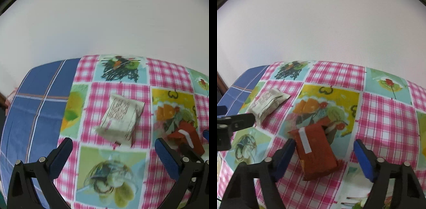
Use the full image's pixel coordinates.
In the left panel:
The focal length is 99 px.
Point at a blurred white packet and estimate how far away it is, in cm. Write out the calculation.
Position in the image: (121, 118)
Edges: (104, 114), (135, 125)
Span in pixels = √((135 - 104)² + (125 - 114)²) = 33 px
Actual span ≈ 5.3 cm
Distance = focal length · actual span / span in pixels = 99 · 5.3 / 33 = 15.9 cm
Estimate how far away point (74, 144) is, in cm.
16.4
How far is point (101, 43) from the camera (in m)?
0.211
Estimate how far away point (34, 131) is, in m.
0.179
